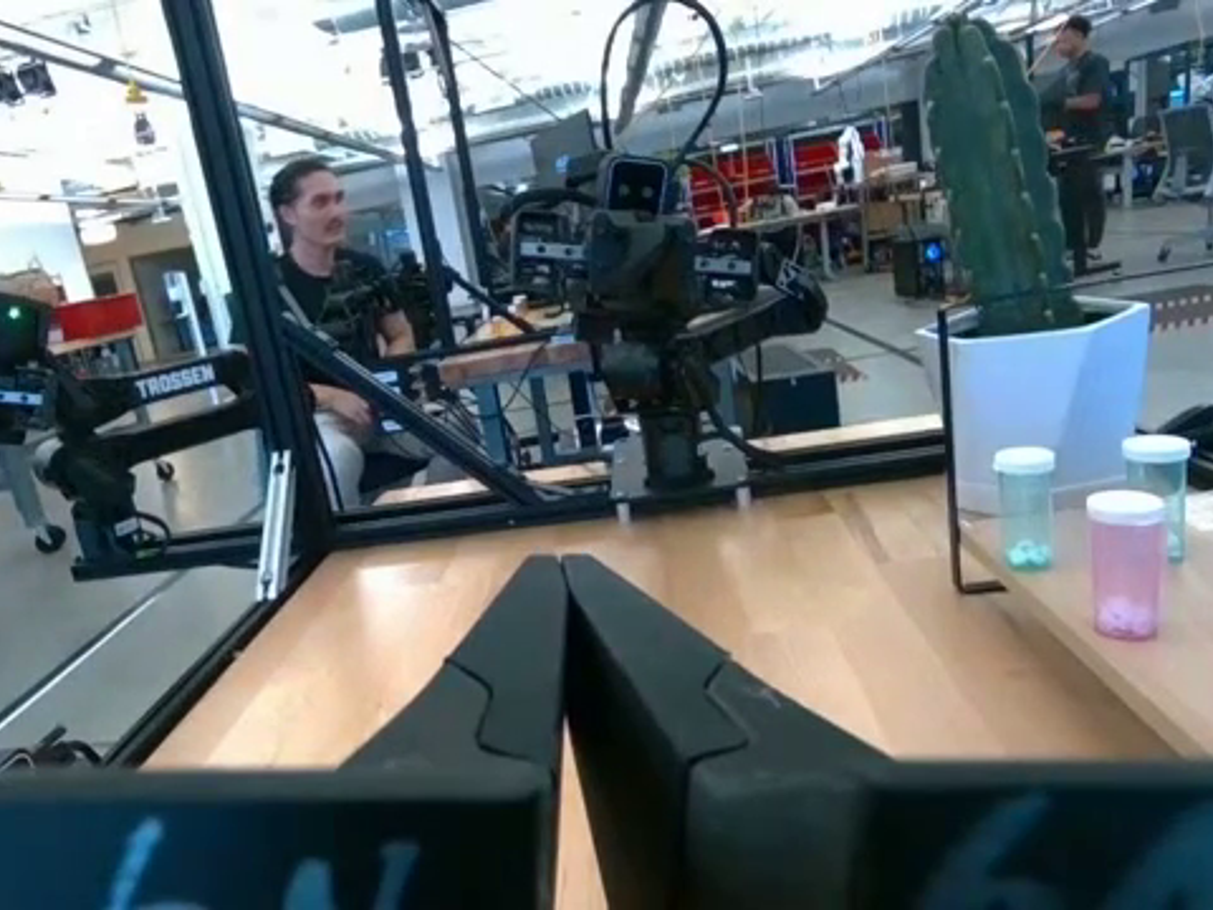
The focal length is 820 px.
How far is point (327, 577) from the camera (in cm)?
75.9
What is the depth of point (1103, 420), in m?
0.561
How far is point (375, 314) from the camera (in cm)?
239.9
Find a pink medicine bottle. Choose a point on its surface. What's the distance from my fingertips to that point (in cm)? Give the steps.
Where the fingertips would meet: pixel (577, 581), depth ≈ 10.9 cm
Pink medicine bottle: pixel (1125, 514), depth ≈ 34.2 cm
Ahead = object depth - fingertip depth = 34.2 - 10.9 = 23.3 cm
Right of the fingertips ≈ 25.5 cm
Down from the fingertips ≈ 1.2 cm
Total distance = √(ahead² + right² + down²) = √(23.3² + 25.5² + 1.2²) = 34.6 cm
